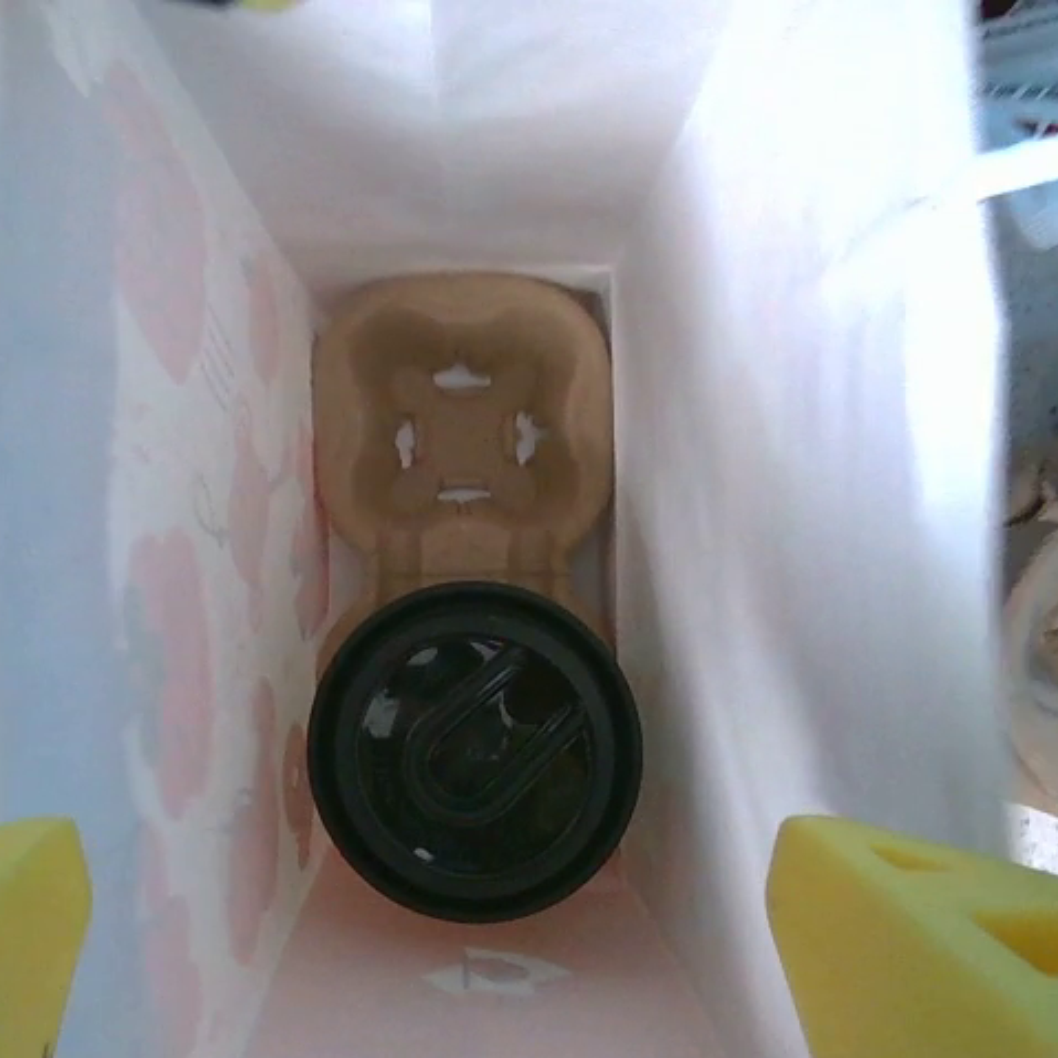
How much jaw opening does the takeout coffee require? In millimeters, please. About 86mm across.
So how far is the takeout coffee near (473, 752) from the cardboard carrier near (462, 420)? In millimeters, please. About 161mm apart.
Determine whether the takeout coffee or the cardboard carrier is closer to the camera. Closer: the takeout coffee
